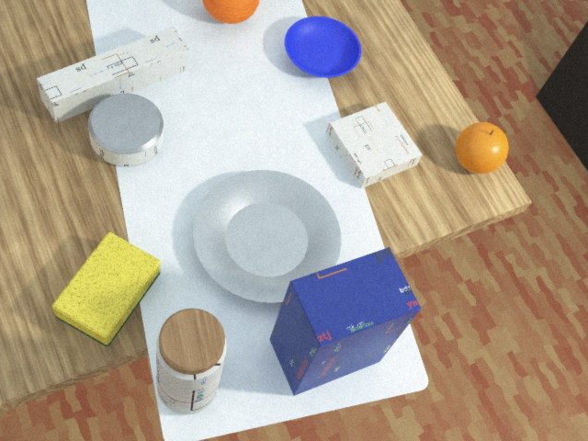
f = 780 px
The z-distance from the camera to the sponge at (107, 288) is 801 mm.
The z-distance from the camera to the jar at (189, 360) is 660 mm.
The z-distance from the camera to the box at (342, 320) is 686 mm.
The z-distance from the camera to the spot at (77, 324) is 789 mm.
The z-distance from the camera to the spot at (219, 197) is 890 mm.
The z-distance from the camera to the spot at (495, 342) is 1886 mm.
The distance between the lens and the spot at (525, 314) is 1934 mm.
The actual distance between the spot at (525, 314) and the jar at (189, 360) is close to 1442 mm.
